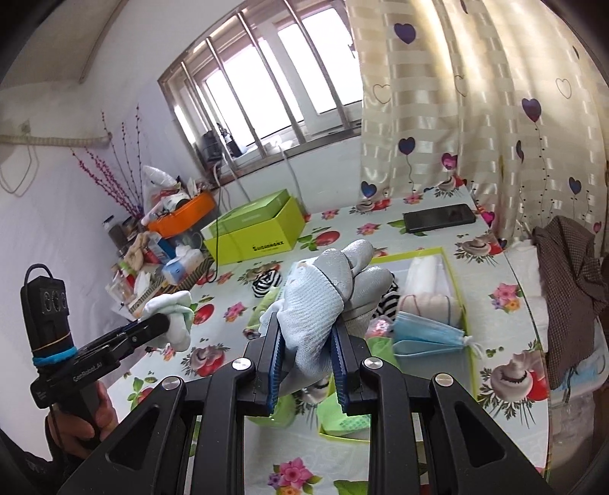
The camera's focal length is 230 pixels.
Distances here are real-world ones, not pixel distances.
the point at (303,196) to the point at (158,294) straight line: 0.619 metres
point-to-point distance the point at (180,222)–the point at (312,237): 0.469 metres
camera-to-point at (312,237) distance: 0.611 metres
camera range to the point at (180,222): 0.723 metres
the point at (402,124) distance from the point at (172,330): 0.545 metres
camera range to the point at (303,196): 0.713 metres
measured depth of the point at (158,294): 0.732 metres
